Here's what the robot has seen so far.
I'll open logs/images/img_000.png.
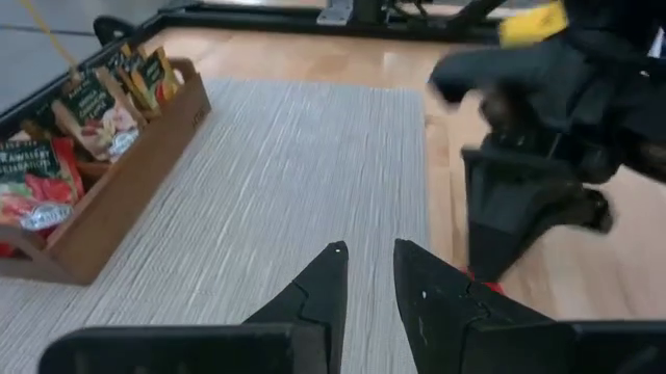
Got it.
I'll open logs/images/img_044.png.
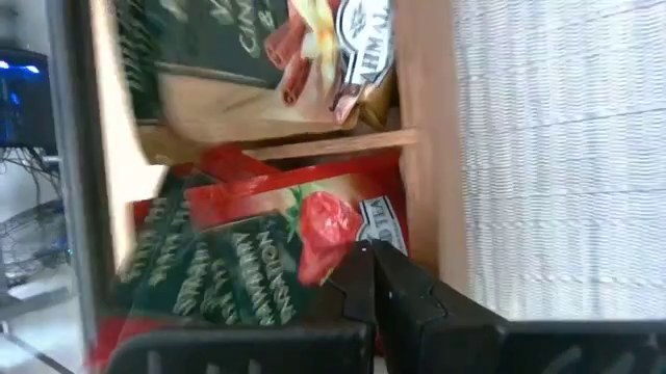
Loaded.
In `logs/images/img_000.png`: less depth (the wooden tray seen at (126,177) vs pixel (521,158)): Pixel (521,158).
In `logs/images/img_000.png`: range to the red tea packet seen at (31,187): 22.7 cm.
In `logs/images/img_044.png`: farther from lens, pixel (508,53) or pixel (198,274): Pixel (508,53).
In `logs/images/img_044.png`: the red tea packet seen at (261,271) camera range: 9.4 cm.
